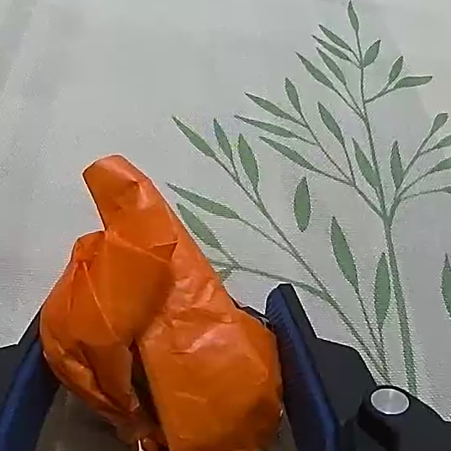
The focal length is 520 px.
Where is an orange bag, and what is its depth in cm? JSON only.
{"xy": [145, 334], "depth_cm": 8.9}
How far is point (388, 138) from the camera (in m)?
0.168
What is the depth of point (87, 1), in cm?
22.1
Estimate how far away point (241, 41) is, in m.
0.201
